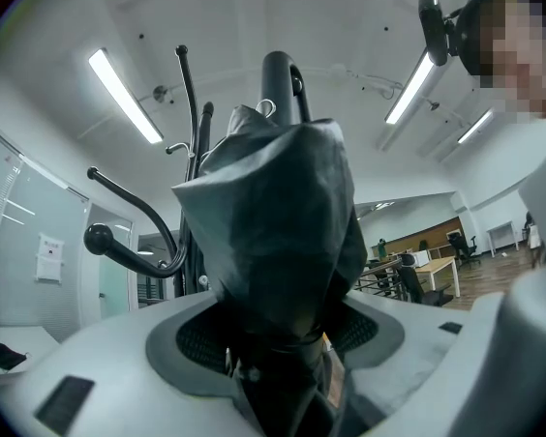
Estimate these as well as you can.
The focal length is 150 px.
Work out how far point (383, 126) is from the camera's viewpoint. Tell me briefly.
2.35 m from the camera.
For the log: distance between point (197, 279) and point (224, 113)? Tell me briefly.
Around 2.81 m.
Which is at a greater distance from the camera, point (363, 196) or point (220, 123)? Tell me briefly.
Point (363, 196) lies farther out.
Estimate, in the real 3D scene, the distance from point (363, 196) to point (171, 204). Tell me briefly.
Approximately 3.84 m.
